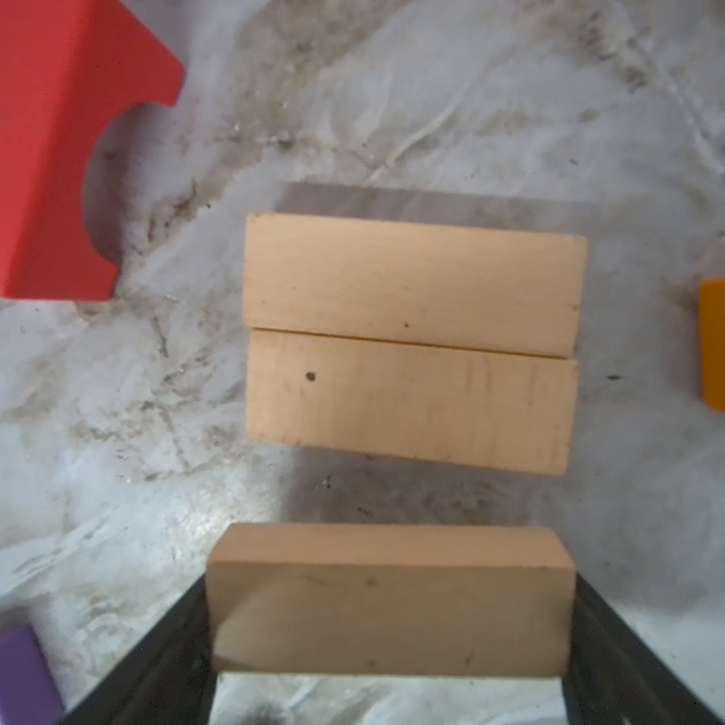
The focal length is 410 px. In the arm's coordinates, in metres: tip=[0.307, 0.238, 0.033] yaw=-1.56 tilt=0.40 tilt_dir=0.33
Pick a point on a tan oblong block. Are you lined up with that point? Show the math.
Tan oblong block: pixel (390, 600)
Going straight down, the gripper lands at: (385, 591)
Error right in the picture: about 0.002 m
Error up in the picture: about 0.005 m (measured parallel to the ground, though from here the point appears below the landing spot)
Picture right, in the arm's axes = (cos(yaw), sin(yaw)) = (cos(-1.56), sin(-1.56)) = (0.011, -1.000)
Picture up, in the arm's axes = (-sin(yaw), cos(yaw)) = (1.000, 0.011)
Move = error right * picture right + error up * picture up = 0.002 * (0.011, -1.000) + 0.005 * (1.000, 0.011) = (0.005, -0.002) m
New position = tip + move = (0.307, 0.238) + (0.005, -0.002) = (0.312, 0.236) m
Length of the move = sqrt(0.005^2 + (-0.002)^2) = 0.005 m
Lined up (within 0.02 m)? 0.005 < 0.02, so yes
